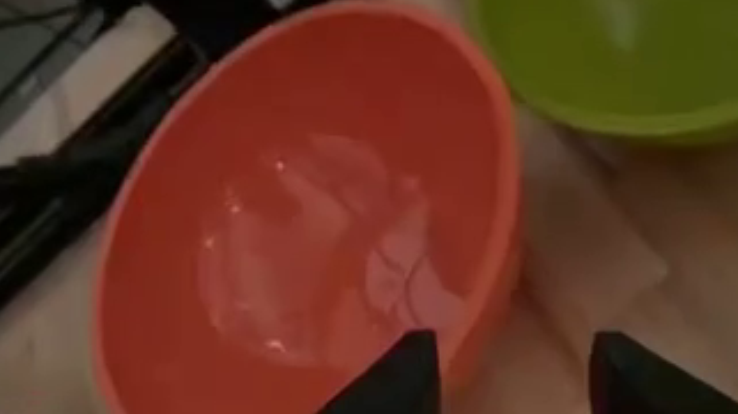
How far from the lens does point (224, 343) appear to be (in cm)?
38.3

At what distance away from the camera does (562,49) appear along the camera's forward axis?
343 mm

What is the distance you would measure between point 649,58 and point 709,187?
0.232 ft

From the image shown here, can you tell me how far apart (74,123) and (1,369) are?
20.4 centimetres

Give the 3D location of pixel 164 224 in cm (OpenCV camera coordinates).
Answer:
(-10.4, 0.9, 39.6)

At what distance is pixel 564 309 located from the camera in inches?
13.14

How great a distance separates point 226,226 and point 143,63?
8.99 inches

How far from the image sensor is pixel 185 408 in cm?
34.2

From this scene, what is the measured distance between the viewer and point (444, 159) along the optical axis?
1.191ft

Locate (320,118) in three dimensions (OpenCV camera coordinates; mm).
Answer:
(-24, -46, 400)

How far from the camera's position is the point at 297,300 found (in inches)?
15.72

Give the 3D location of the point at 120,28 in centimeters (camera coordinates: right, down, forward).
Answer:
(-21.1, -15.2, 66.8)

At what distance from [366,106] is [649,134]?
163 mm

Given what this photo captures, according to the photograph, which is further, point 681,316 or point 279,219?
point 279,219

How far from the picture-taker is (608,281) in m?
0.327

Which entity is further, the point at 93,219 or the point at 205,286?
the point at 93,219

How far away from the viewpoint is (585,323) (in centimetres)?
32.5

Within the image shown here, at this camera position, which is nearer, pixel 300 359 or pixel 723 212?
pixel 723 212

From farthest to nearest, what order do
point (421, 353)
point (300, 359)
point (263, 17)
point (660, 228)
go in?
point (263, 17) → point (300, 359) → point (660, 228) → point (421, 353)

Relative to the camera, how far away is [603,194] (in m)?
0.346

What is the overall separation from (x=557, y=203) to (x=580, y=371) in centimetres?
8.4

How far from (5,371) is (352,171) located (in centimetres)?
32.2

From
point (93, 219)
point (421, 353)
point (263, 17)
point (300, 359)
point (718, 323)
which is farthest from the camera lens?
point (93, 219)
